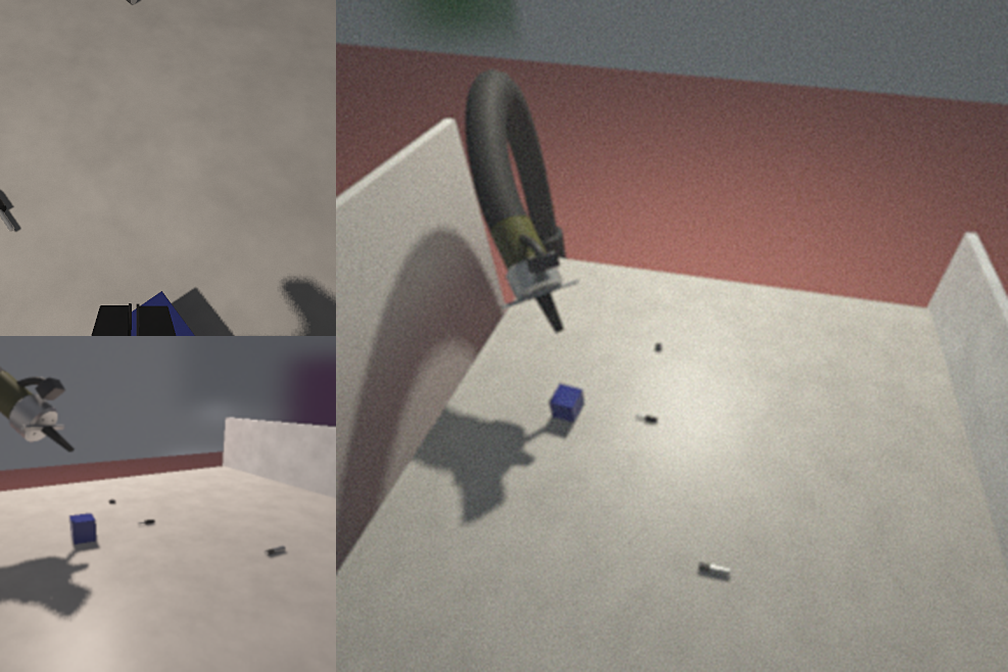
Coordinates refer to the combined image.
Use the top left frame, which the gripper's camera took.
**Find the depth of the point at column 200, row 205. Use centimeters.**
31.9 centimeters

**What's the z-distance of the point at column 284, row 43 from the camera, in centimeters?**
44.4 centimeters

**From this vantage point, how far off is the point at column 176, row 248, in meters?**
0.296 meters

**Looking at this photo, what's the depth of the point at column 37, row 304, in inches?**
10.3 inches

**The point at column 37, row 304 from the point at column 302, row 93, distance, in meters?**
0.292 meters

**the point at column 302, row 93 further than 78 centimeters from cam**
no

